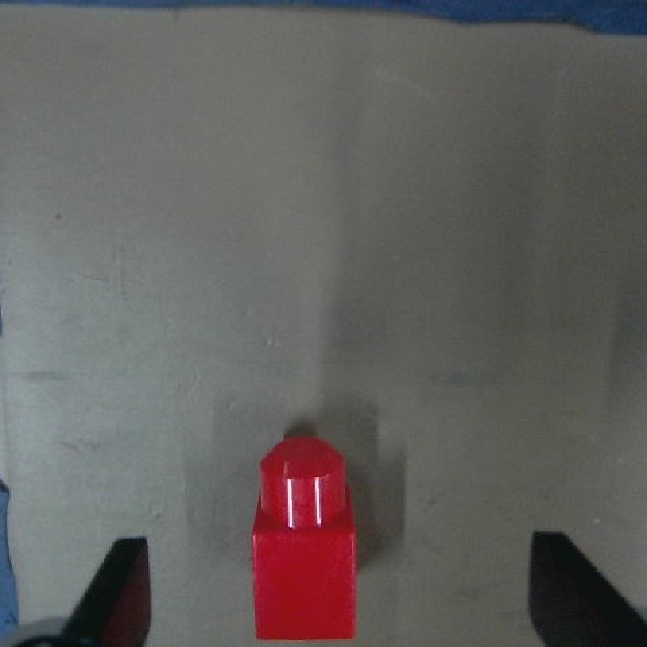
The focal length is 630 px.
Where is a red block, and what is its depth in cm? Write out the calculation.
Position in the image: (303, 539)
Edge pixels: (252, 538), (355, 538)
Apparent span = 355 - 252 = 103 px
True span ≈ 3.0 cm
Depth = focal length * true span / apparent span = 630 * 3.0 / 103 = 18.3 cm
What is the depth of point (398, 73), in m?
0.183
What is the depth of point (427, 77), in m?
0.183
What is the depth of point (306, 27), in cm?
18.1
